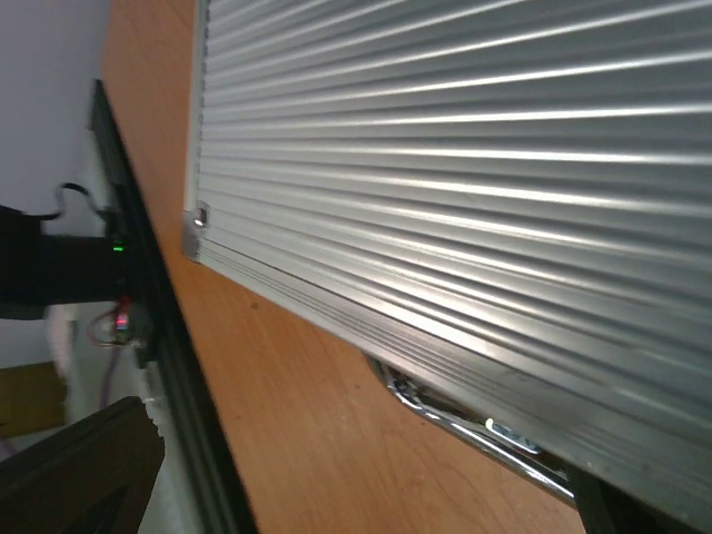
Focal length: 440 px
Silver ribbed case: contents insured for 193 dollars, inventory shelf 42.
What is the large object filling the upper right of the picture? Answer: It is a silver metal case with a ribbed surface.
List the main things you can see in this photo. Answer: There is a ribbed silver metal case with a chrome handle, a wooden surface, a long black edge or rail, and some dark devices with cables and small lights.
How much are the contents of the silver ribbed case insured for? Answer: The contents of the case are insured for 193 dollars.
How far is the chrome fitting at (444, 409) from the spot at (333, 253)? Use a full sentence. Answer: Taking depth into account, the chrome fitting at (444, 409) and the spot at (333, 253) are 7.1 cm apart.
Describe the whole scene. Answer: A ribbed silver case with a shiny handle lies on an orange-brown wooden surface, seen at a steep tilt. Along the left is a black strip, with blurry dark equipment, cables and small green and red lights beyond it. Dark parts, probably of the gripper, show at the bottom edge.
